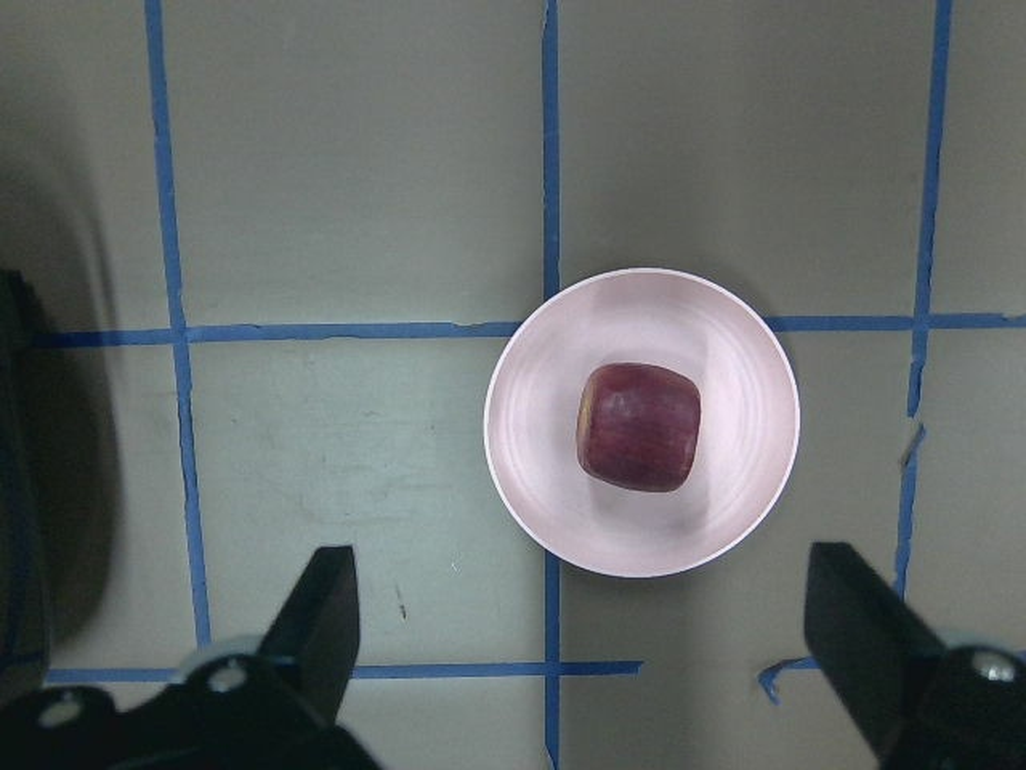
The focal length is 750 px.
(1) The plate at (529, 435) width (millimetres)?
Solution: 196
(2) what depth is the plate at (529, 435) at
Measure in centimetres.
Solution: 48.8
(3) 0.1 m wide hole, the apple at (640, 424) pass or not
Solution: Yes.
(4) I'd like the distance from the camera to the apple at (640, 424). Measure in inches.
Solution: 16.2
